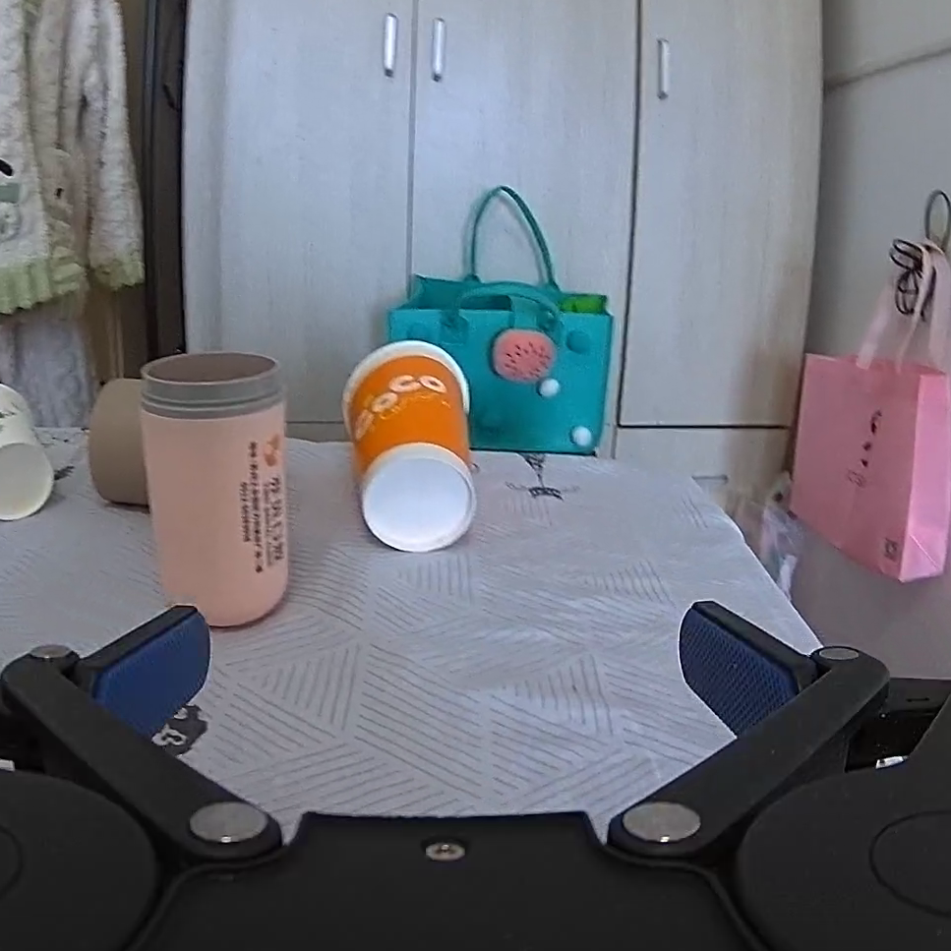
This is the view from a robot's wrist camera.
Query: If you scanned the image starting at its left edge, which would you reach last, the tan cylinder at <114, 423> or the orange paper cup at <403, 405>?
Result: the orange paper cup
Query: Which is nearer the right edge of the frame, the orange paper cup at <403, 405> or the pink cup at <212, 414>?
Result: the orange paper cup
